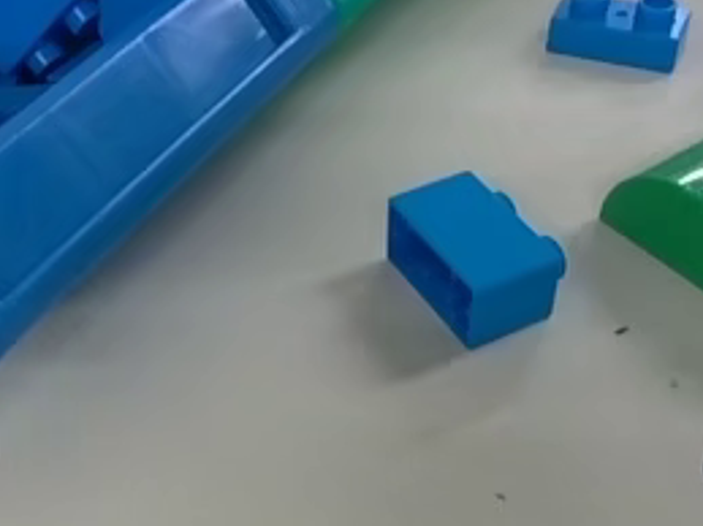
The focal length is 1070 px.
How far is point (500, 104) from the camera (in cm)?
24.9
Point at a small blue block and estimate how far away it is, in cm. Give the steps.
Position in the image: (460, 245)
Edge pixels: (418, 190), (535, 322)
Span in pixels = √((535 − 418)² + (322 − 190)²) = 176 px
Real span ≈ 3.4 cm
Distance = focal length × real span / span in pixels = 1070 × 3.4 / 176 = 20.7 cm
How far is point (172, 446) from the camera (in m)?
0.187
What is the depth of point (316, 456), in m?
0.182
